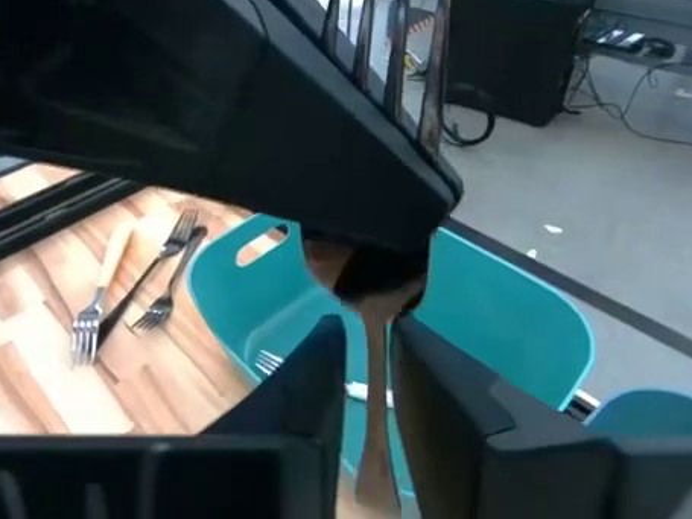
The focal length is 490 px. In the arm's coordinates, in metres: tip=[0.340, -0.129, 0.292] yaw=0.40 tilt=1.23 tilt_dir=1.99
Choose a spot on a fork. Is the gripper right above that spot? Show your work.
Fork: pixel (377, 350)
Going straight down, the gripper lands at: (372, 332)
Gap right in the image ≈ 0.001 m
Gap up in the image ≈ 0.000 m
Image right, in the arm's axes = (cos(yaw), sin(yaw)) = (cos(0.40), sin(0.40)) = (0.921, 0.389)
Image up, in the arm's axes = (-sin(yaw), cos(yaw)) = (-0.389, 0.921)
Move = gap right · image right + gap up · image up = 0.001 · (0.921, 0.389) + 0.000 · (-0.389, 0.921) = (0.001, 0.000) m
New position = tip + move = (0.340, -0.129) + (0.001, 0.000) = (0.341, -0.129) m
Distance to move = √(0.001² + 0.000²) = 0.001 m
Lined up (within 0.02 m)? 0.001 < 0.02, so yes
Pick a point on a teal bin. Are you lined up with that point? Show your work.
Teal bin: pixel (510, 329)
Going straight down, the gripper lands at: (372, 332)
Gap right in the image ≈ 0.123 m
Gap up in the image ≈ 0.188 m
Image right, in the arm's axes = (cos(yaw), sin(yaw)) = (cos(0.40), sin(0.40)) = (0.921, 0.389)
Image up, in the arm's axes = (-sin(yaw), cos(yaw)) = (-0.389, 0.921)
Move = gap right · image right + gap up · image up = 0.123 · (0.921, 0.389) + 0.188 · (-0.389, 0.921) = (0.040, 0.221) m
New position = tip + move = (0.340, -0.129) + (0.040, 0.221) = (0.380, 0.092) m
Distance to move = √(0.040² + 0.221²) = 0.225 m
Lined up (within 0.02 m)? 0.225 ≥ 0.02, so no
